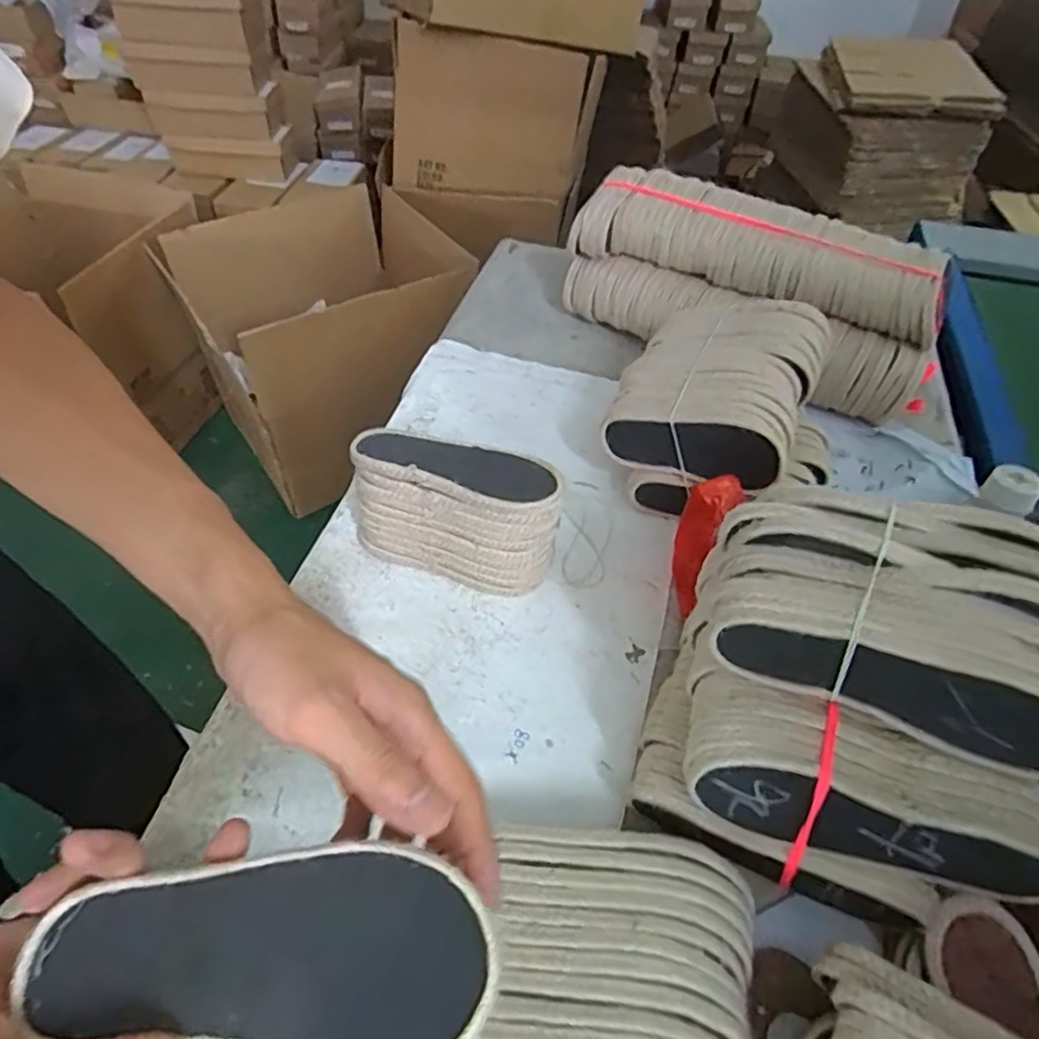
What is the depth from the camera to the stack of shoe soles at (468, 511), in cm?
55.4
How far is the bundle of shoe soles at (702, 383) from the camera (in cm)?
62.0
